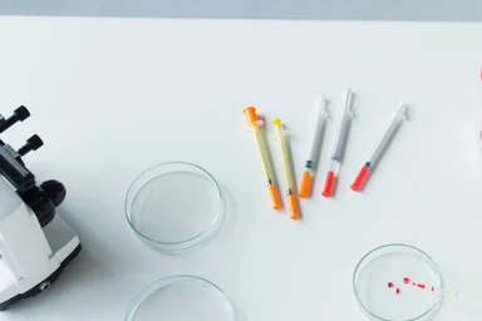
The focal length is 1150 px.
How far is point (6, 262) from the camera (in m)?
1.065
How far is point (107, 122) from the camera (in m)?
1.207
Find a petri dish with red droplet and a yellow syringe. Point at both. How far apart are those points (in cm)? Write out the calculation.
Petri dish with red droplet: at (402, 280), depth: about 111.9 cm
Yellow syringe: at (264, 156), depth: about 117.5 cm
Gap across the image: about 18.8 cm
Depth gap = 117.5 - 111.9 = 5.6 cm
Distance = sqrt(gap across the image^2 + depth gap^2) = sqrt(18.8^2 + 5.6^2) = 19.6 cm
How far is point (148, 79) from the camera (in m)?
1.236
